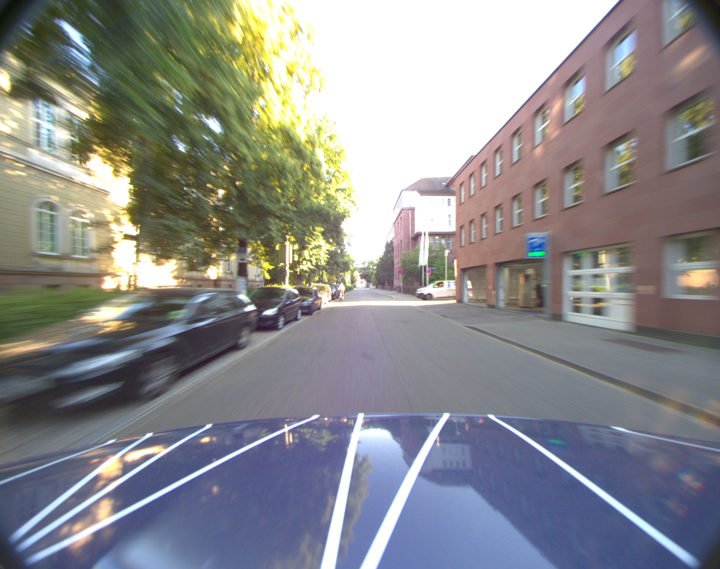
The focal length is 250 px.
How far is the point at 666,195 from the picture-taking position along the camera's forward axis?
19.8 ft

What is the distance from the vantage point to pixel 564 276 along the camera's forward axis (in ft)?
29.8

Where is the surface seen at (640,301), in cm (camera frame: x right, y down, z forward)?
(726, 38, 658)

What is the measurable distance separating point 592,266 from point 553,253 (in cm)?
150

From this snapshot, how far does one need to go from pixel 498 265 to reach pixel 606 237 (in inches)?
241

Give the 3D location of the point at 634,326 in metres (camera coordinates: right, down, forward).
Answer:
(7.27, 1.03, 6.74)

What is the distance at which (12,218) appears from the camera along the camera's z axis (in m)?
13.6

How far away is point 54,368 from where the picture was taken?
272cm

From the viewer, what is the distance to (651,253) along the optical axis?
634 cm

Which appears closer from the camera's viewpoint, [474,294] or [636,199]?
[636,199]

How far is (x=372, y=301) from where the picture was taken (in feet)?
78.2

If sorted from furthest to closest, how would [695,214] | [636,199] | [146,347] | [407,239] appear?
[407,239] → [636,199] → [695,214] → [146,347]

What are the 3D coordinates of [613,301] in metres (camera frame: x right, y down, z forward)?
(7.46, 0.41, 7.50)

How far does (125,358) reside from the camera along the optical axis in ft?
10.3

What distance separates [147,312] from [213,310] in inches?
39.9

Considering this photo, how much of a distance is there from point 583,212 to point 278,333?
10.9 meters

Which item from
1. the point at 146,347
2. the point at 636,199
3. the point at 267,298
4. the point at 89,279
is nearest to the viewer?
the point at 146,347

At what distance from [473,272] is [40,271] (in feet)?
89.2

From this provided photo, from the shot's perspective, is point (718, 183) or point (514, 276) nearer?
point (718, 183)

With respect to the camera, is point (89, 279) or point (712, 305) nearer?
point (712, 305)

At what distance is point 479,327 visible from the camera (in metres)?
9.47

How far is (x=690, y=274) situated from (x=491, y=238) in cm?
847

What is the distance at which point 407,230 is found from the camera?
43696mm
